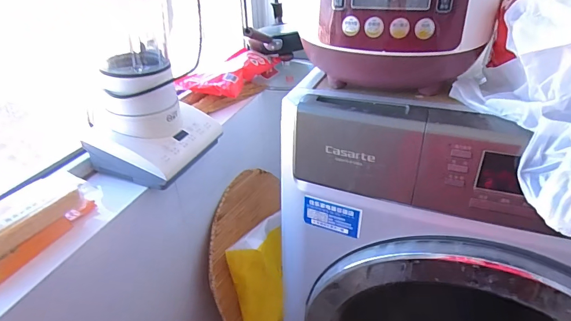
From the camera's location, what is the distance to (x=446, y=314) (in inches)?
41.72

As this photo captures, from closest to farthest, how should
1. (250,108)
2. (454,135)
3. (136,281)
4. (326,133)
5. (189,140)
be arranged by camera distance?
(454,135) < (326,133) < (189,140) < (136,281) < (250,108)

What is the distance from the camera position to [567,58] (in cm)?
35.8

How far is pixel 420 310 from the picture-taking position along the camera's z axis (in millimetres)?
1078

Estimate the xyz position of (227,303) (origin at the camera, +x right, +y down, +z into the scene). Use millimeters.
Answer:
(-155, 382, 978)

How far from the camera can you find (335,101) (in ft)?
1.593

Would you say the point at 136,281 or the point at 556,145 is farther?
the point at 136,281

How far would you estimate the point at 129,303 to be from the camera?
873 mm

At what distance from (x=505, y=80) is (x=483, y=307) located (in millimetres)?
803

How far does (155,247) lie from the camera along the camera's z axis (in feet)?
2.838

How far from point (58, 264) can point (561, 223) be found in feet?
2.291

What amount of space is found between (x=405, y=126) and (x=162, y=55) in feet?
1.678

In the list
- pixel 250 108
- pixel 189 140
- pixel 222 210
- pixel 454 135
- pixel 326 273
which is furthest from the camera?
pixel 250 108

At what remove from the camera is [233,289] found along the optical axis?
0.993 metres

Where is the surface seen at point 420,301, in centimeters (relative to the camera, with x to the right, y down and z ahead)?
(39.6, 41.5, 108.1)

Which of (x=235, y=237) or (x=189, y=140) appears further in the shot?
(x=235, y=237)

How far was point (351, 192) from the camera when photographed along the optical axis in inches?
19.19

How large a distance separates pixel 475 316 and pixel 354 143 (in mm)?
870

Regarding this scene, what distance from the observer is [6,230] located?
1.818 feet

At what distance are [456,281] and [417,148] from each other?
0.173 m

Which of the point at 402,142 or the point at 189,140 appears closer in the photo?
the point at 402,142

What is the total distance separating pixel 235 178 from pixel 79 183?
48.1cm

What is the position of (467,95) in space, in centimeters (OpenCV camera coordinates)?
(23.1, -8.2, 46.8)
